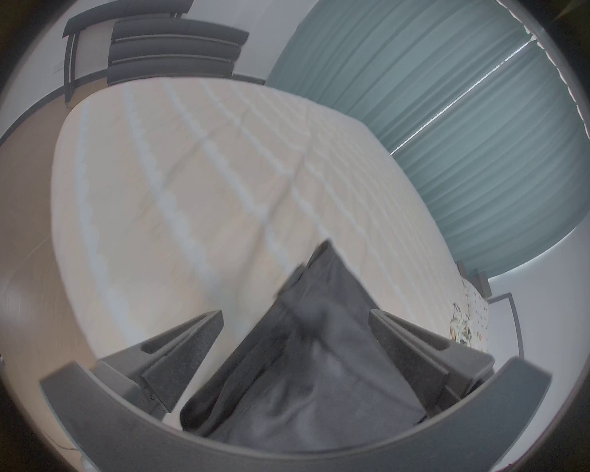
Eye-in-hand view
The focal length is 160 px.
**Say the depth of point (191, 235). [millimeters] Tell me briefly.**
From where the picture was taken, point (191, 235) is about 123 millimeters away.

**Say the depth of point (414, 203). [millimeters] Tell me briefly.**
From where the picture was taken, point (414, 203) is about 678 millimeters away.

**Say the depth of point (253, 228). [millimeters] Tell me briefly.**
From where the picture was taken, point (253, 228) is about 160 millimeters away.

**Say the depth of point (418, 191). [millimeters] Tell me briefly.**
From where the picture was taken, point (418, 191) is about 1210 millimeters away.

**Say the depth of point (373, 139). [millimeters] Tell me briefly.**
From where the picture was taken, point (373, 139) is about 886 millimeters away.

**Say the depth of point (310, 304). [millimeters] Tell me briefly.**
From where the picture was taken, point (310, 304) is about 147 millimeters away.

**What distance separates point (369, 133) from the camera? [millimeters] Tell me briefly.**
Measured from the camera, point (369, 133) is 900 millimeters away.

